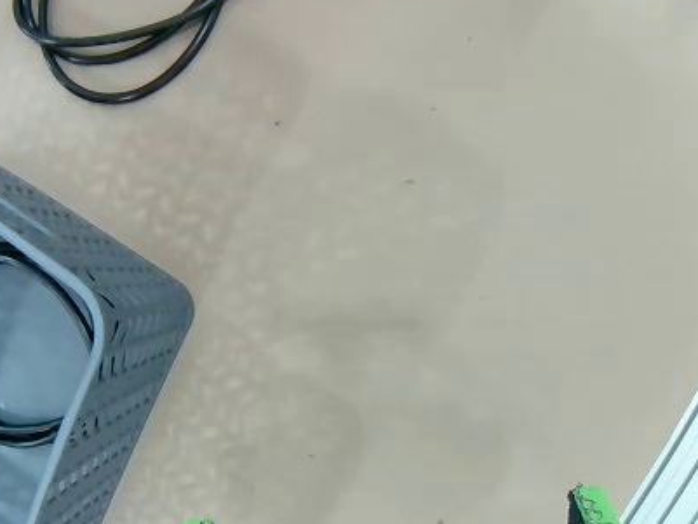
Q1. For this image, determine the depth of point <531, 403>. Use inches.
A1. 13.3 inches

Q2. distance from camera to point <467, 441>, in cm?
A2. 34.2 centimeters

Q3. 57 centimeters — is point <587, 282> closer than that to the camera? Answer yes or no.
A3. yes

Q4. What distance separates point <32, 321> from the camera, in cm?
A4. 37.1 centimeters

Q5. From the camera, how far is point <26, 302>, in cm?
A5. 37.1 centimeters

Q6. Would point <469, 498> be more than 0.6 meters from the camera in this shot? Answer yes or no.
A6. no

